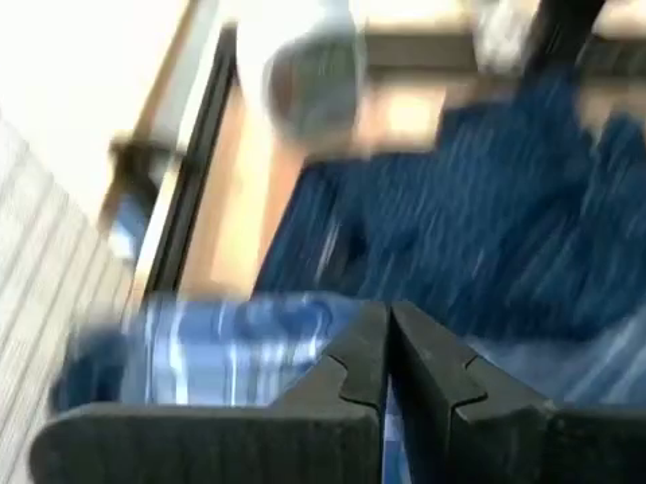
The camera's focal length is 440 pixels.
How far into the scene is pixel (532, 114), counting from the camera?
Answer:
401 mm
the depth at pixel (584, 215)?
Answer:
336 mm
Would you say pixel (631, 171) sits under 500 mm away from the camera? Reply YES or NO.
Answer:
YES
